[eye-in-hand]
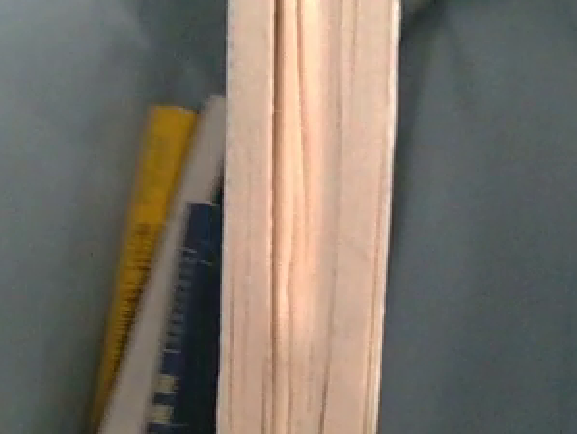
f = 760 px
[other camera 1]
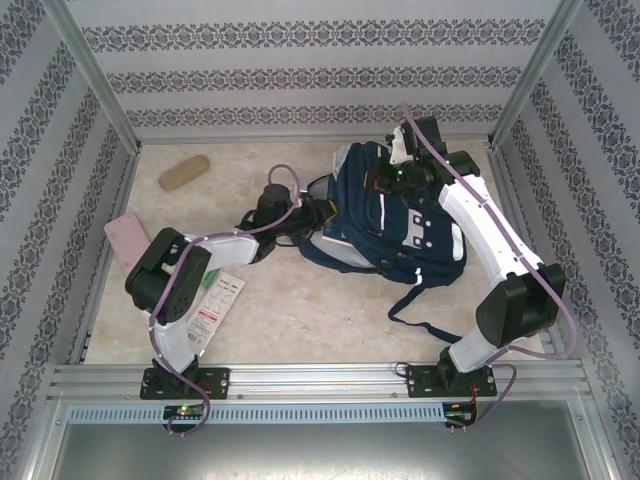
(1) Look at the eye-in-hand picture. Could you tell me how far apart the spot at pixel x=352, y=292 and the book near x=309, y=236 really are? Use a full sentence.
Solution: The actual distance between the spot at pixel x=352, y=292 and the book near x=309, y=236 is close to 0.6cm.
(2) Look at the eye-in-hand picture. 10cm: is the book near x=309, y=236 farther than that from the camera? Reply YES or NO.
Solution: NO
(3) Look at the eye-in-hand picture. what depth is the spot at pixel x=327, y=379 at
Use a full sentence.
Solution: The spot at pixel x=327, y=379 lies at roughly 6.0cm from the camera.
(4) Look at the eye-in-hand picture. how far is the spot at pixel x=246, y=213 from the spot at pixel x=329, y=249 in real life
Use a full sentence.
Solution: A string stretched from the spot at pixel x=329, y=249 to the spot at pixel x=246, y=213 would measure 0.7cm.
